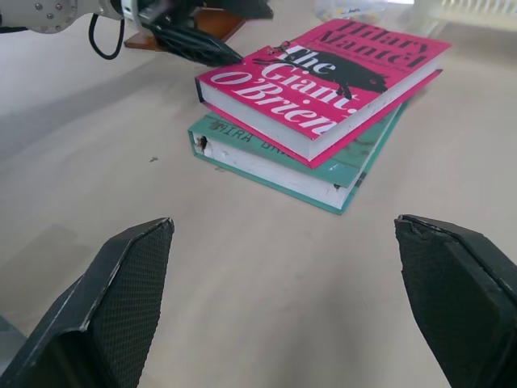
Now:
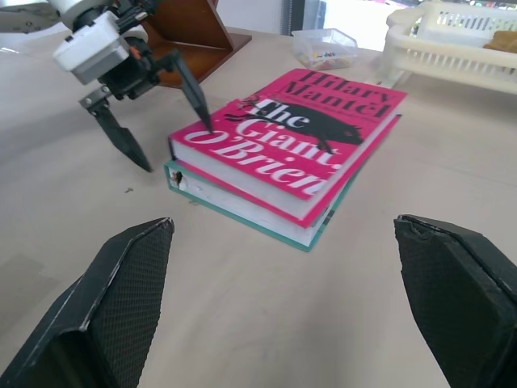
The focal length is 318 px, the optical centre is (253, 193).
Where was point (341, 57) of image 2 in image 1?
[367, 13]
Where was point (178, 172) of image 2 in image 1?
[203, 137]
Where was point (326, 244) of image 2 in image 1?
[359, 206]
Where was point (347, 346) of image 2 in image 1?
[386, 307]
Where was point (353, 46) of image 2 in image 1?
[380, 1]
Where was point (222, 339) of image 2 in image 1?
[256, 301]
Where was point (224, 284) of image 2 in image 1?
[256, 249]
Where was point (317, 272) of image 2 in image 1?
[351, 235]
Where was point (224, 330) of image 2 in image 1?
[258, 293]
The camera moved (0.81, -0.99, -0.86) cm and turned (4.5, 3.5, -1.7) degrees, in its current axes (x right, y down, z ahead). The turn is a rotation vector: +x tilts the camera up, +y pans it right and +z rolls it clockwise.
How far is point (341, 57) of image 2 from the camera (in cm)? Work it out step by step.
Match in image 1: (367, 13)
Lens distortion: small
With the camera's turn undone = (367, 13) rotated by (-4.5, -3.5, 1.7) degrees = (346, 51)
Shift in y = 51 - 57 = -6 px, too small to triangulate
Estimated depth: about 55.7 cm
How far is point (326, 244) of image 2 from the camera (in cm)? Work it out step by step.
Match in image 1: (359, 206)
Lens distortion: small
With the camera's turn undone = (359, 206) rotated by (-4.5, -3.5, 1.7) degrees = (338, 234)
Shift in x = 338 - 326 = 12 px
Pixels from centre = 338 - 253 = 85 px
Depth = (focal length * move right - pixels from centre * move ahead) / shift = (318 * 0.81 - 85 * (-0.86)) / 12 = (257.58 - (-73.1)) / 12 = 330.68 / 12 = 27.6 cm
